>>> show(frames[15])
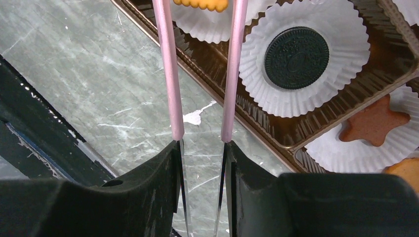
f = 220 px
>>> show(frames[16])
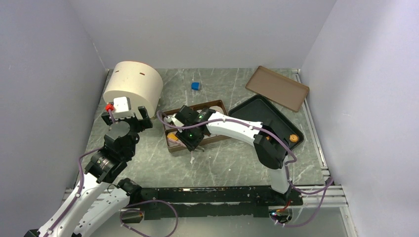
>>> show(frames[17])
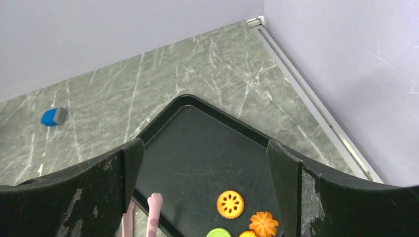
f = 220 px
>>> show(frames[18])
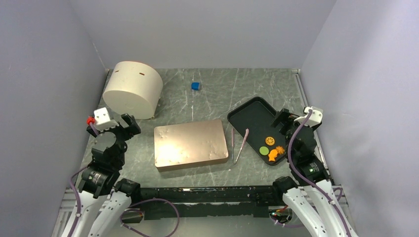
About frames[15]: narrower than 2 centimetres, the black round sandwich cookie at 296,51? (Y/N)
N
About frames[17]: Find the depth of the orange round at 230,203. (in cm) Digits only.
36.3
